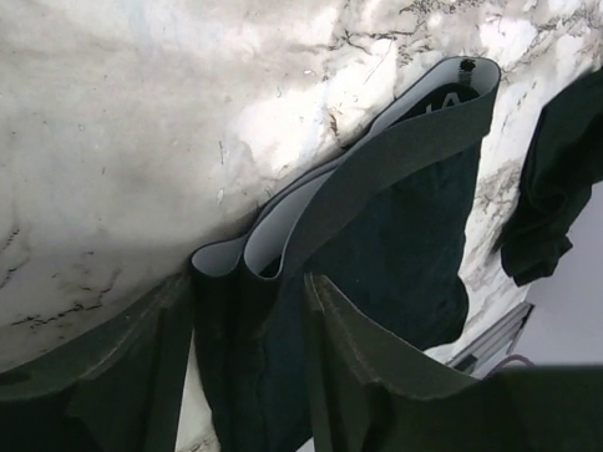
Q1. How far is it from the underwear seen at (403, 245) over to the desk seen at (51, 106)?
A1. Just about 0.183 meters.

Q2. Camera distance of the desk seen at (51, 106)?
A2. The desk seen at (51, 106) sits about 0.097 meters away.

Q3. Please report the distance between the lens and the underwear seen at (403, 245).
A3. I'd say 0.246 meters.

